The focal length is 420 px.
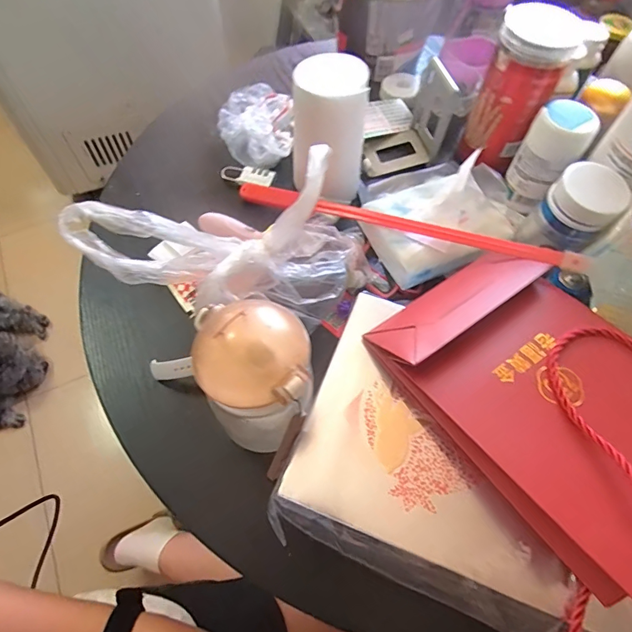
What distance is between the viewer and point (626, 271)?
320mm

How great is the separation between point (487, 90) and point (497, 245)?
0.198 metres

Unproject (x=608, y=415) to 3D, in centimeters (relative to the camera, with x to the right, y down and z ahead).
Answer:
(19.3, 6.5, 27.7)

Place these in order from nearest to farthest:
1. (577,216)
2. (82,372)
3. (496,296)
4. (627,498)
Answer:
1. (627,498)
2. (496,296)
3. (577,216)
4. (82,372)

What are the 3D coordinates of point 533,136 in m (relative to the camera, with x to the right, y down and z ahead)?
(0.214, -0.176, 0.412)

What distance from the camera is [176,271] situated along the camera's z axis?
29.5cm

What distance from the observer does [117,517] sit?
85.6cm

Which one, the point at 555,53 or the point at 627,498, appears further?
the point at 555,53

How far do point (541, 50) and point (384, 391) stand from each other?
1.213ft

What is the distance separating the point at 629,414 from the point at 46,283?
1775 millimetres

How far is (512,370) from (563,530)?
0.101 metres

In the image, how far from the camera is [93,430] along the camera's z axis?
1008 millimetres

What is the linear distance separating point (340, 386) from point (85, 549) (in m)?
0.800

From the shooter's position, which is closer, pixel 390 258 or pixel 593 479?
pixel 593 479

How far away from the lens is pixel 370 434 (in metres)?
0.297

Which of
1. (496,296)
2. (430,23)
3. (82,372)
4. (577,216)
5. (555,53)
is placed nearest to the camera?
(496,296)

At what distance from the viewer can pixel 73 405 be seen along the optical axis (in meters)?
1.048

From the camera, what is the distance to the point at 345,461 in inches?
11.39

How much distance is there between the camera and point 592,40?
469 millimetres

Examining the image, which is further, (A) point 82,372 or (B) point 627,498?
(A) point 82,372

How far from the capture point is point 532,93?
1.412ft

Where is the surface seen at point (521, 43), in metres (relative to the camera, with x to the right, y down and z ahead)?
(0.200, -0.265, 0.408)

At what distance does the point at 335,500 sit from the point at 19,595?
259mm
